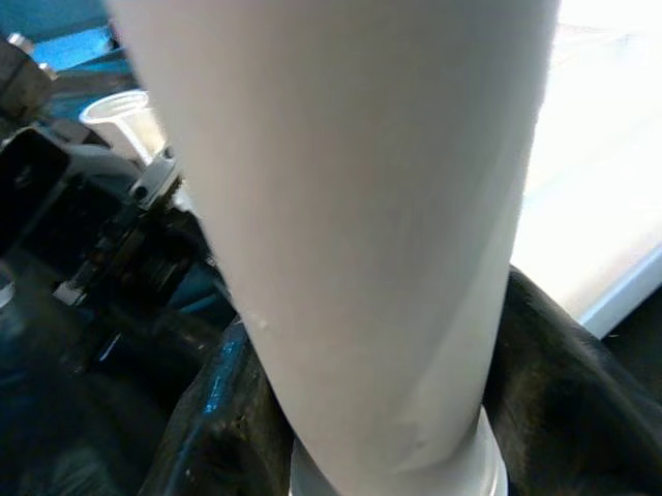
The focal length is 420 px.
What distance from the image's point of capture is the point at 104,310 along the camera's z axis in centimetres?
15.2

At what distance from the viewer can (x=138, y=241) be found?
14.4cm

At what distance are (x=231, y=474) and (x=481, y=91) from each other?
5.9cm

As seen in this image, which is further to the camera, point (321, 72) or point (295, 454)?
point (295, 454)

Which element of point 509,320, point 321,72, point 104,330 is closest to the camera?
point 321,72

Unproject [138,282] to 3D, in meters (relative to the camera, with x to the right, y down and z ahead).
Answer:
(-0.070, 0.015, 0.151)

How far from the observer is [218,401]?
58 millimetres

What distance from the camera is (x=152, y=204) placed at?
141mm

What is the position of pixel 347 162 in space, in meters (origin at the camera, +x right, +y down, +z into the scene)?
(0.002, -0.009, 0.048)

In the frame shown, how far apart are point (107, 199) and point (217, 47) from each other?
113 millimetres

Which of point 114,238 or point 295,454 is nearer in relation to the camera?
point 295,454

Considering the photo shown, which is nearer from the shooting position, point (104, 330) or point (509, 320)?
point (509, 320)

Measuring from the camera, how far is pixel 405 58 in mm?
44

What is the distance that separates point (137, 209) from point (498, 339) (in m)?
0.121

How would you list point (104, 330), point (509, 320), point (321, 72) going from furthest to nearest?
point (104, 330)
point (509, 320)
point (321, 72)

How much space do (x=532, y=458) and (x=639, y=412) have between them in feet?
0.052

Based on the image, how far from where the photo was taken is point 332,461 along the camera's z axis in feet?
0.211

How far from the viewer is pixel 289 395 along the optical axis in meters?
0.060

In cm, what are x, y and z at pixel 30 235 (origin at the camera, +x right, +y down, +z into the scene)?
(-9.8, -0.2, 13.5)

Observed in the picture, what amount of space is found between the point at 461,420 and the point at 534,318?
0.062 ft

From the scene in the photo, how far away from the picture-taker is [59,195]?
13.5 centimetres

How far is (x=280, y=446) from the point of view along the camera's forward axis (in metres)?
0.064
